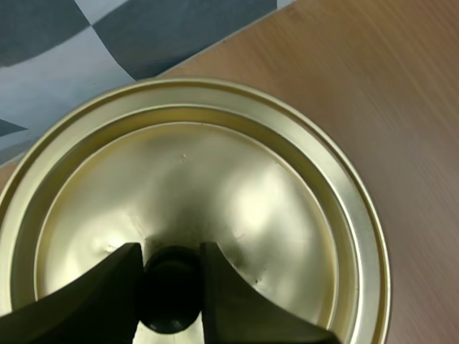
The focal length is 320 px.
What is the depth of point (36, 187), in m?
0.14
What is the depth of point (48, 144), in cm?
13.9
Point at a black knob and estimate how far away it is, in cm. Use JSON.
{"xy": [170, 293], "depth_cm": 11.3}
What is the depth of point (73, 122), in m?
0.14
